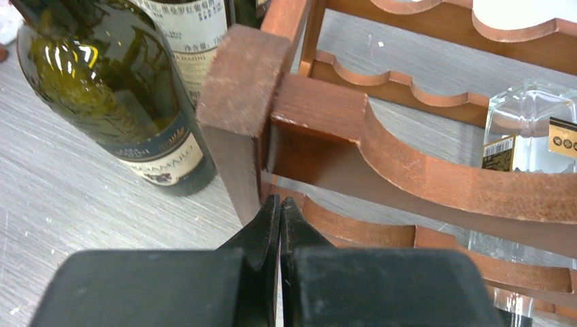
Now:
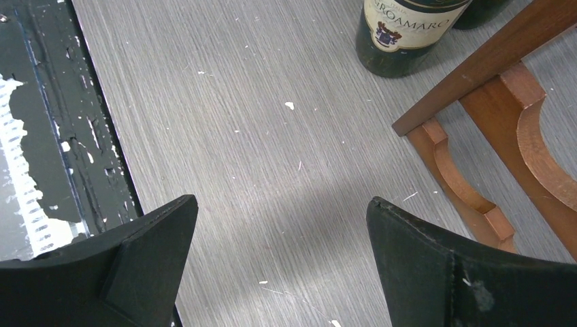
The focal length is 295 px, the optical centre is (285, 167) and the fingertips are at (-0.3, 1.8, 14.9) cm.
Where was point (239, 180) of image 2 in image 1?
out of view
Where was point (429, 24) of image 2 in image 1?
[179, 158]
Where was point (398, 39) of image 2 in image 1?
[169, 175]
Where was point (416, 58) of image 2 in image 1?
[202, 171]
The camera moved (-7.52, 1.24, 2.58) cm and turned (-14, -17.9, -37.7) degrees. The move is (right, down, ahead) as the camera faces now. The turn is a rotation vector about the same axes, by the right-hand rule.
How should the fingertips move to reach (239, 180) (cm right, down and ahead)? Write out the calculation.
In image 1: out of view, so can't triangulate
Depth by eye: about 31.1 cm
Right of the camera = (x - centre x) * depth / focal length = (239 - 285) * 31.1 / 295 = -4.8 cm
Down from the camera = (y - centre y) * depth / focal length = (180 - 167) * 31.1 / 295 = 1.4 cm
Offset = (right, down, depth) - fingertips = (-4.8, 1.4, 31.1) - (-0.3, 1.8, 14.9) = (-4.5, -0.4, 16.2) cm
Is that point where the fingertips would close? no
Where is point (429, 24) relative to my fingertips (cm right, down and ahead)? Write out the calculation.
In image 1: (179, 158)
Lens distortion: small
Without the rotation = (179, 158) rotated by (14, 17.9, 37.7) degrees = (317, 56)
Disparity in x = 317 - 429 = -112 px
Pixels from centre = 317 - 285 = 32 px
Depth = (focal length * move right - pixels from centre * move ahead) / disparity = (295 * (-7.52) - 32 * 2.58) / (-112) = (-2218.4 - 82.56) / (-112) = -2300.96 / (-112) = 20.5 cm
Right of the camera: about 10.2 cm
Down from the camera: about -10.0 cm
Offset = (right, down, depth) - fingertips = (10.2, -10.0, 20.5) - (-0.3, 1.8, 14.9) = (10.5, -11.8, 5.6) cm
Is that point where the fingertips would close? no
